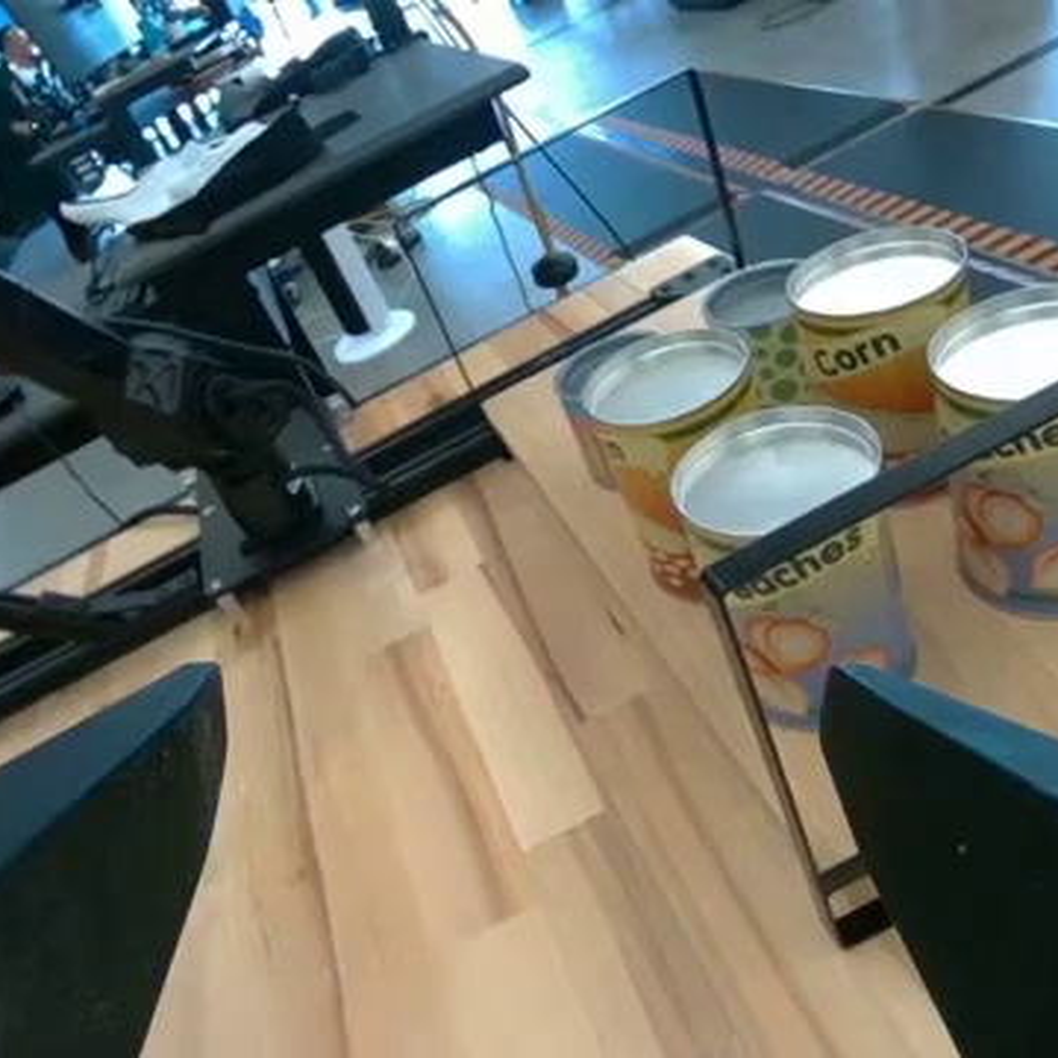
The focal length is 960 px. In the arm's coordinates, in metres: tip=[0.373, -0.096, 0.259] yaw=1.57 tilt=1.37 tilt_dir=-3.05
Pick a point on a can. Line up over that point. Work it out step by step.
Can: at (1053, 498)
Spot straight below the gripper: below the image
Gap right in the image ≈ 0.141 m
Gap up in the image ≈ 0.188 m
Image right, in the arm's axes = (cos(yaw), sin(yaw)) = (cos(1.57), sin(1.57)) = (0.001, 1.000)
Image up, in the arm's axes = (-sin(yaw), cos(yaw)) = (-1.000, 0.001)
Move = gap right × image right + gap up × image up = 0.141 × (0.001, 1.000) + 0.188 × (-1.000, 0.001) = (-0.188, 0.141) m
Goal = tip + move = (0.373, -0.096) + (-0.188, 0.141) = (0.185, 0.045) m
Distance to move = √((-0.188)² + 0.141²) = 0.235 m
Lined up to begin with (within 0.02 m)? 0.235 ≥ 0.02, so no
